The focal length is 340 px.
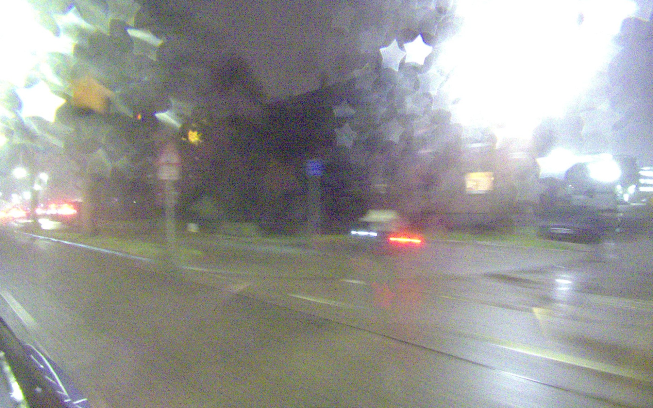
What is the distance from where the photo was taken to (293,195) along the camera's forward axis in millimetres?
14470

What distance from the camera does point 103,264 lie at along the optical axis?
1014 cm

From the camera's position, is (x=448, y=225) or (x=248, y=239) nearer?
(x=248, y=239)

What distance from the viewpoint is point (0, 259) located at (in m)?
11.1

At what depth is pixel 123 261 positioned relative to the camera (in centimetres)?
1057

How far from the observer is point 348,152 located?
1681 cm

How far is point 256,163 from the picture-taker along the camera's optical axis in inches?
573

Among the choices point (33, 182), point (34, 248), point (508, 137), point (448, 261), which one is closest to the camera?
point (448, 261)

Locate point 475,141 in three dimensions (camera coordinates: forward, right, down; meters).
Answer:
(24.64, 11.18, -4.34)

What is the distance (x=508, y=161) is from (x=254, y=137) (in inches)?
561

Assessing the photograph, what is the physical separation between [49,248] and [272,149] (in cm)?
1083

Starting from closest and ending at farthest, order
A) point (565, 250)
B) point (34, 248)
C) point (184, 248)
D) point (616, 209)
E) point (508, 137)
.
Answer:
point (565, 250)
point (184, 248)
point (34, 248)
point (508, 137)
point (616, 209)

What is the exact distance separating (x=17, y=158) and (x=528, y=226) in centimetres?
3374

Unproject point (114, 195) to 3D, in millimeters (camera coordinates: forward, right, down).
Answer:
(36596, -22274, -793)

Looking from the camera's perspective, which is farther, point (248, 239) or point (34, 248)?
point (34, 248)

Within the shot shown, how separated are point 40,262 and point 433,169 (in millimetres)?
20170

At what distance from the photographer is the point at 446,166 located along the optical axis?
21.5m

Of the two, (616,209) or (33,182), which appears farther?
(616,209)

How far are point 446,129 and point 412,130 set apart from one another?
228 cm

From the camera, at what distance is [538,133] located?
63.5ft

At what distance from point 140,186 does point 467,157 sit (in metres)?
36.5

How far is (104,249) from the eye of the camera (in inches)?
520

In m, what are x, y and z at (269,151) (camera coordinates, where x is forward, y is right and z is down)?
(15.30, -2.34, -2.26)
